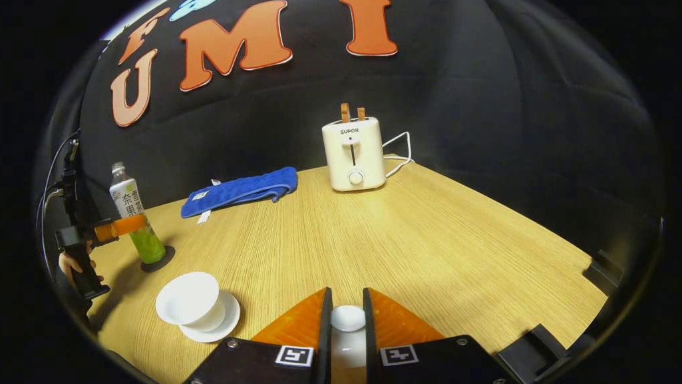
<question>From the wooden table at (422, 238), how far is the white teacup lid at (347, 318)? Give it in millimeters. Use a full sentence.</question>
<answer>Measured in 3D, the distance from the wooden table at (422, 238) to the white teacup lid at (347, 318) is 207 millimeters.</answer>
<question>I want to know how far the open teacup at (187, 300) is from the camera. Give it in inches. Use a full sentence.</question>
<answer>Relative to the camera, the open teacup at (187, 300) sits at a depth of 5.4 inches.</answer>
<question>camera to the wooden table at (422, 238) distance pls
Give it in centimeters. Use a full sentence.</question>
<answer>Measured from the camera, the wooden table at (422, 238) is 28.4 centimeters away.</answer>
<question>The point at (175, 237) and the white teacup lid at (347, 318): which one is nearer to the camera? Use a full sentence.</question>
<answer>Of the point at (175, 237) and the white teacup lid at (347, 318), the lower depth value goes to the white teacup lid at (347, 318).</answer>
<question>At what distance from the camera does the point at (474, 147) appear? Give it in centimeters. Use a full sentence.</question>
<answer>From the lens, the point at (474, 147) is about 65.2 centimeters away.</answer>
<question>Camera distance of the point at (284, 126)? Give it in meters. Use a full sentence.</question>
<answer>Measured from the camera, the point at (284, 126) is 0.668 meters away.</answer>
